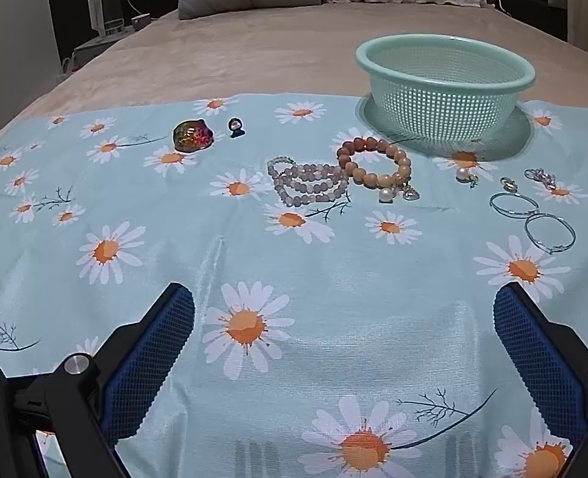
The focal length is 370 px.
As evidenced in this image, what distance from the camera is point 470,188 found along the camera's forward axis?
0.988ft

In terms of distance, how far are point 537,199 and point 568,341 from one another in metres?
0.260

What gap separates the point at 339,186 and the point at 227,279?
0.130 metres

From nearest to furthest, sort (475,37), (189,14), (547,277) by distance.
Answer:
(547,277)
(475,37)
(189,14)

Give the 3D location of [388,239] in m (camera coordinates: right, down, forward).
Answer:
(0.067, 0.001, 0.260)

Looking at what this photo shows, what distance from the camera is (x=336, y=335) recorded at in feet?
0.690

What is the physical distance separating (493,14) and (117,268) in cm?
140.0

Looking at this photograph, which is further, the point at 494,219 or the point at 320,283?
the point at 494,219

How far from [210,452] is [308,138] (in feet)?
1.003

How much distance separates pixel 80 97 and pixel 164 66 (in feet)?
0.624

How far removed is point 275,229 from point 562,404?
9.08 inches

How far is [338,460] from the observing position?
0.538ft

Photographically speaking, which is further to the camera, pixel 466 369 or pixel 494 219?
pixel 494 219

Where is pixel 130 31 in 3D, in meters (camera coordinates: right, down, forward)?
(-0.824, -0.944, 1.469)

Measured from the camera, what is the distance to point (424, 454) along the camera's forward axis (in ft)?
0.517

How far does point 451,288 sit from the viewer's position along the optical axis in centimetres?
21.9

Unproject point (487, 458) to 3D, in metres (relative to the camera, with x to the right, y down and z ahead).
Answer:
(0.092, 0.118, 0.148)

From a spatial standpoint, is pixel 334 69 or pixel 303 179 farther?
pixel 334 69

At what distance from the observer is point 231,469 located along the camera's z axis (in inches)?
6.63

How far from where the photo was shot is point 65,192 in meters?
0.348

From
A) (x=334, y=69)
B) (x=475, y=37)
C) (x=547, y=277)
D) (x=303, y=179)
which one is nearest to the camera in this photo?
(x=547, y=277)

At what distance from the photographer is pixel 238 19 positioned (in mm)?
1065

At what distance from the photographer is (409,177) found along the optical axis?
318 millimetres
